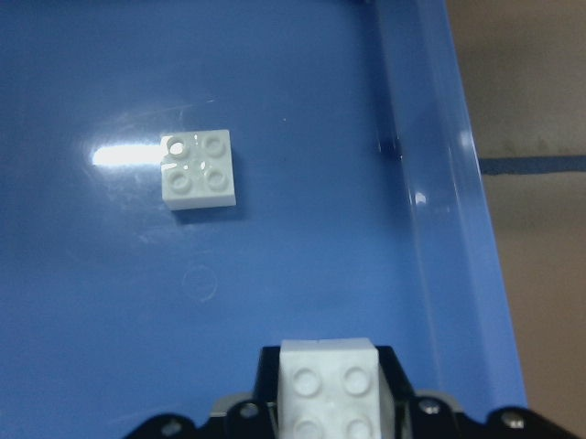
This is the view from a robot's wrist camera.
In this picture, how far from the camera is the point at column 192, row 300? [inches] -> 7.6 in
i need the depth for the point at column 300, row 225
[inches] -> 8.1 in
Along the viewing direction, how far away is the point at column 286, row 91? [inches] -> 8.8 in
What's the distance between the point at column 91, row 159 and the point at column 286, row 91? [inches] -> 4.0 in
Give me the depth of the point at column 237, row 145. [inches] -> 8.4 in
